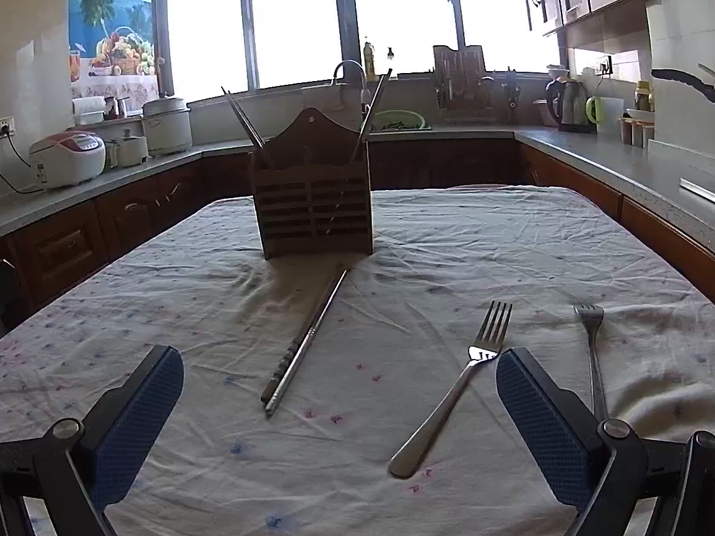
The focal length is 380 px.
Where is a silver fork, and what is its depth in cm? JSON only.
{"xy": [485, 348], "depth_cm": 26.8}
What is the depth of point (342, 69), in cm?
213.6
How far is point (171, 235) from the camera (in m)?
0.628
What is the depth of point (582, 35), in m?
1.334
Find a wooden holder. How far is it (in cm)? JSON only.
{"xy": [314, 197], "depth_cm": 46.0}
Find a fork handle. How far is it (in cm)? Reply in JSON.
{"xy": [403, 465], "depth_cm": 18.0}
